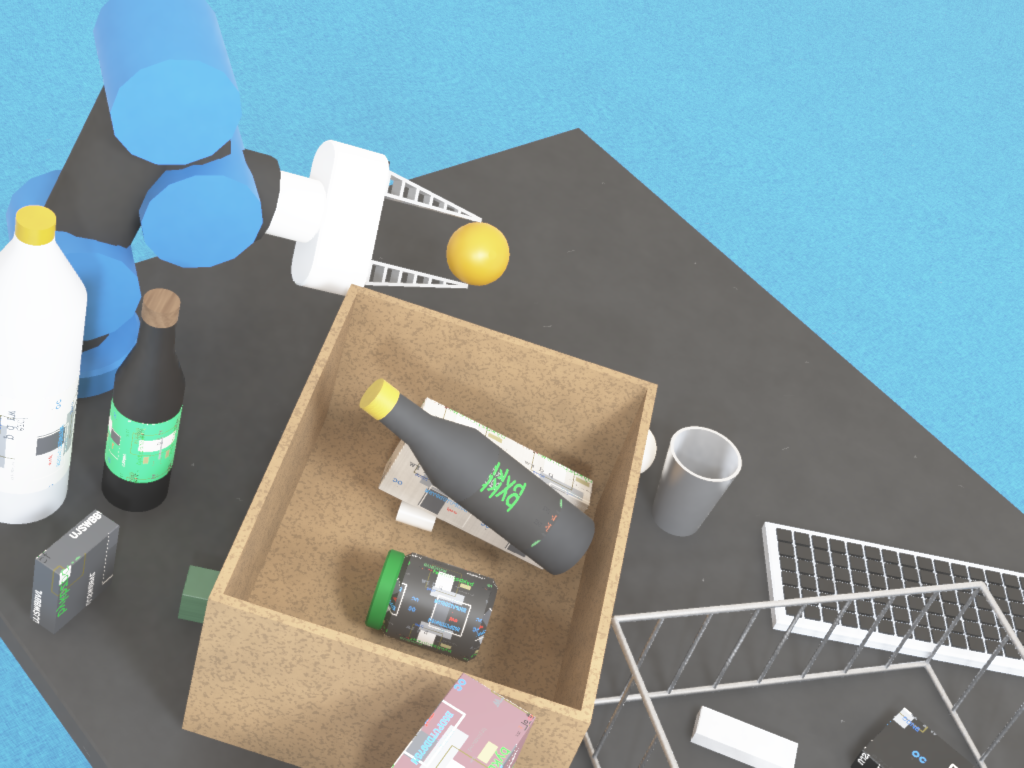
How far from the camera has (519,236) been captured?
6.298ft

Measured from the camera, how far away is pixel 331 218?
1557mm

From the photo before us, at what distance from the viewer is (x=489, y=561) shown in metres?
1.540

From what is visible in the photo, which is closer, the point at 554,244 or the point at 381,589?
the point at 381,589

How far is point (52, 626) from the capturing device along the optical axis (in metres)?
1.359

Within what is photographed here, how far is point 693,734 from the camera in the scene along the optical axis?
1449 mm

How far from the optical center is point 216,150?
1410 mm

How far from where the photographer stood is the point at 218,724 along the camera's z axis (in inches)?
51.88

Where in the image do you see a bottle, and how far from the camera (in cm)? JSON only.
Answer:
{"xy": [486, 481], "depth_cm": 136.0}

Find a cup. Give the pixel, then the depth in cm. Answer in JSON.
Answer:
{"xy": [688, 490], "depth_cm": 157.8}

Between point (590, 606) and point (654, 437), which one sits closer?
point (590, 606)

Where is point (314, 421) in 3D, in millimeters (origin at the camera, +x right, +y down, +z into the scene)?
(-182, 35, 1508)

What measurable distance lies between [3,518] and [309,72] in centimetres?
222.3

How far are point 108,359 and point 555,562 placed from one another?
1.583 ft

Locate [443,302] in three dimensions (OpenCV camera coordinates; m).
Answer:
(-0.075, -0.090, 1.799)

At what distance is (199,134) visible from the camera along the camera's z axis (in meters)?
1.393

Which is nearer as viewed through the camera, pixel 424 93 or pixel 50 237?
pixel 50 237

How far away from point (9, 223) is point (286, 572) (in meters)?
0.418

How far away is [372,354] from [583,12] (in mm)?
2607
